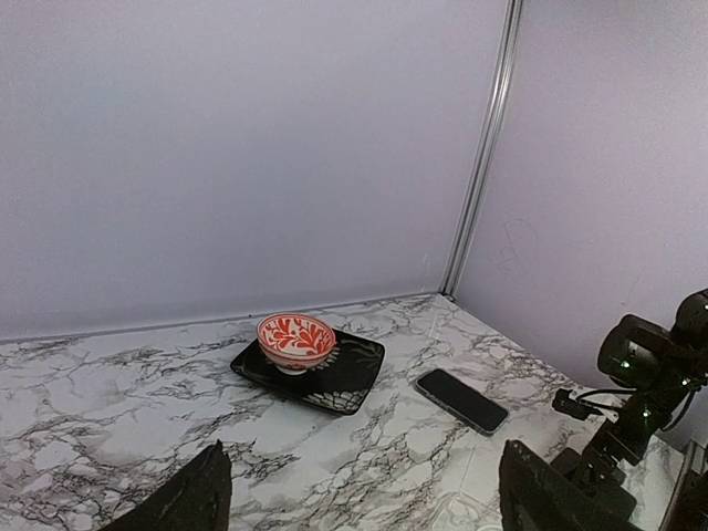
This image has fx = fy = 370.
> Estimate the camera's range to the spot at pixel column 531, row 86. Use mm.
Depth: 756 mm.
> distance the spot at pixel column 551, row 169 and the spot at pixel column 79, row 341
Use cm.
Estimated: 98.1 cm.
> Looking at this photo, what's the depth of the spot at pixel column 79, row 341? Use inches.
The spot at pixel column 79, row 341 sits about 18.5 in away.
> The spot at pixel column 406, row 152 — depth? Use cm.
About 75.3 cm from the camera.
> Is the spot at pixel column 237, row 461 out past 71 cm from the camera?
no
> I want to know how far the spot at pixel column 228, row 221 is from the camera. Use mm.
Estimated at 601 mm.
